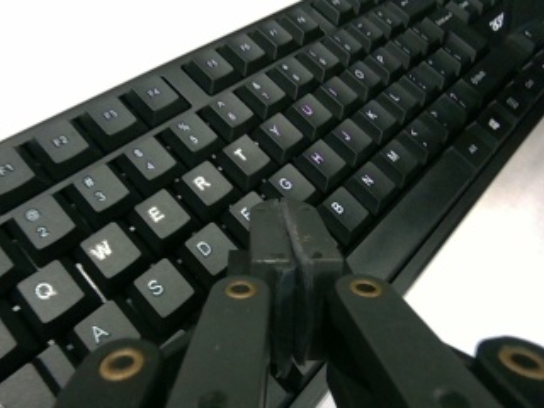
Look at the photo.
From this vantage point, how far off is the keyboard at pixel 366,111 in millimeters?
160 millimetres
